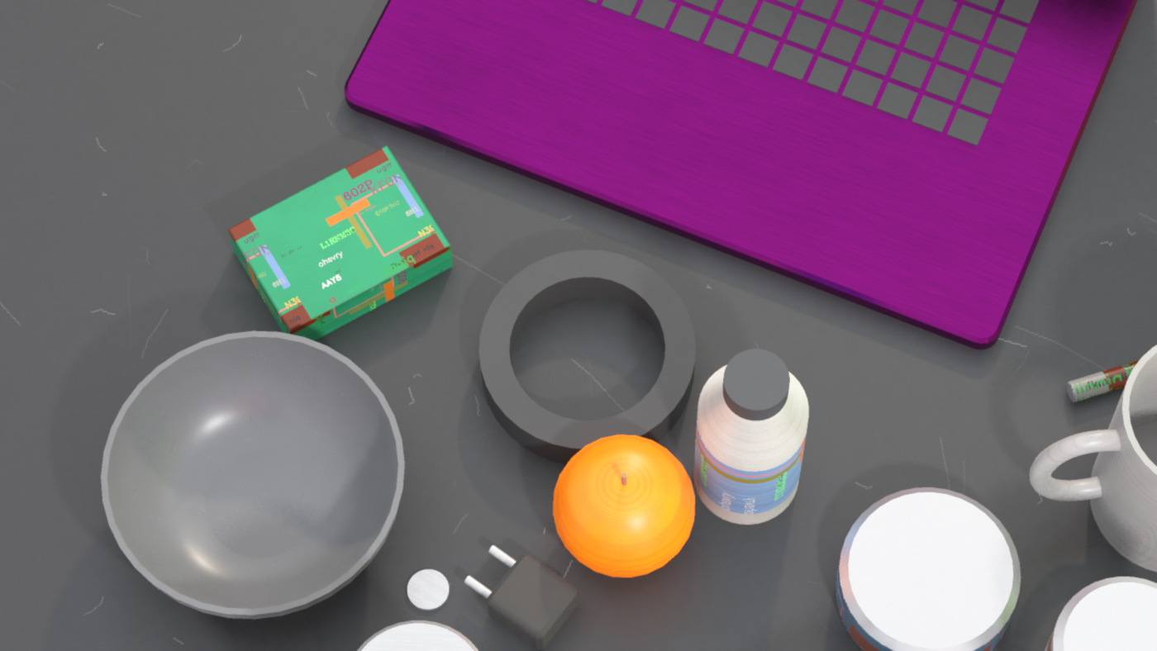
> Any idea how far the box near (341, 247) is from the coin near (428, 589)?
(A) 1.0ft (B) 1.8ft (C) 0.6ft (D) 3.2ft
(C)
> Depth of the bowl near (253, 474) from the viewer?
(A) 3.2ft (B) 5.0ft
(B)
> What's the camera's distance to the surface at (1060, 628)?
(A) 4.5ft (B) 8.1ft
(A)
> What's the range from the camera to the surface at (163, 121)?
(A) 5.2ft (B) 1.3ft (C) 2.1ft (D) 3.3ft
(A)
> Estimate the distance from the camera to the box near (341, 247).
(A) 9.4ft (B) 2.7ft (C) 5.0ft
(C)
